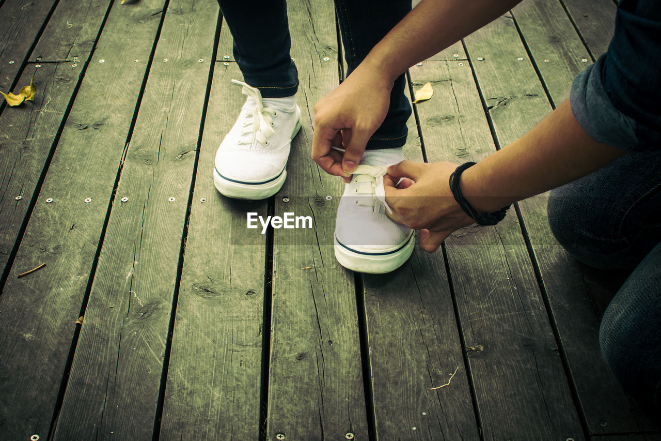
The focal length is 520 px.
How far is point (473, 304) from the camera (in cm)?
74.9
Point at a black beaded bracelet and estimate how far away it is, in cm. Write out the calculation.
Position in the image: (467, 206)
Opposite edges: (451, 174), (493, 224)
Size in pixels = √((493 − 451)² + (224 − 174)²) = 65 px
Actual size ≈ 7.7 cm
Depth = focal length × actual size ÷ size in pixels = 520 × 7.7 ÷ 65 = 61.6 cm
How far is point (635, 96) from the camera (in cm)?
44.2
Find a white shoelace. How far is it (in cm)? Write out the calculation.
Position in the image: (257, 118)
Opposite edges: (250, 86), (262, 145)
Size in pixels = √((262 − 250)² + (145 − 86)²) = 60 px
Actual size ≈ 9.8 cm
Depth = focal length × actual size ÷ size in pixels = 520 × 9.8 ÷ 60 = 84.9 cm
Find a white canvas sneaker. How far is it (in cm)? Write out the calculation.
Position in the image: (371, 219)
Opposite edges: (370, 151), (371, 273)
Size in pixels = √((371 − 370)² + (273 − 151)²) = 122 px
Actual size ≈ 17.9 cm
Depth = focal length × actual size ÷ size in pixels = 520 × 17.9 ÷ 122 = 76.3 cm
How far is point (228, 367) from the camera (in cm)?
69.4
